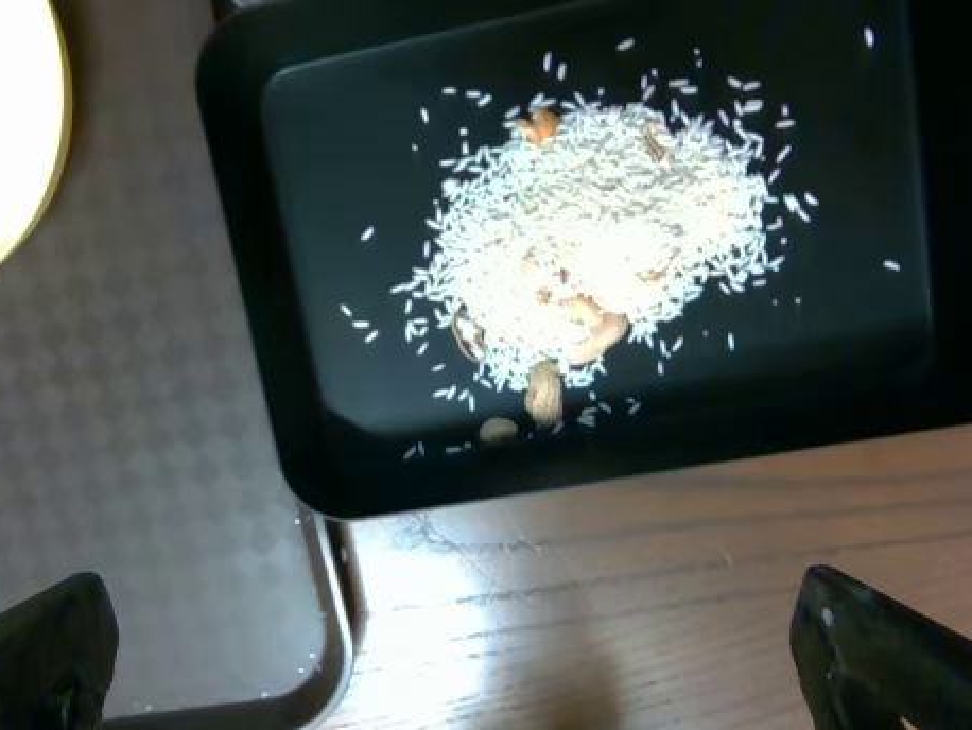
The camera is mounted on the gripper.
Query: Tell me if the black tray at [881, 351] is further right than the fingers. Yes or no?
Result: Yes.
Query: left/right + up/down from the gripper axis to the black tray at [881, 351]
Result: 17.6 cm to the right; 3.2 cm down.
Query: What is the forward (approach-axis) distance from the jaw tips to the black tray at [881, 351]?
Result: 18.3 cm.
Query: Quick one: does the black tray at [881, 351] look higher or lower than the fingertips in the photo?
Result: Higher.
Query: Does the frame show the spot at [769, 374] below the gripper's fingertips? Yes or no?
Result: No.
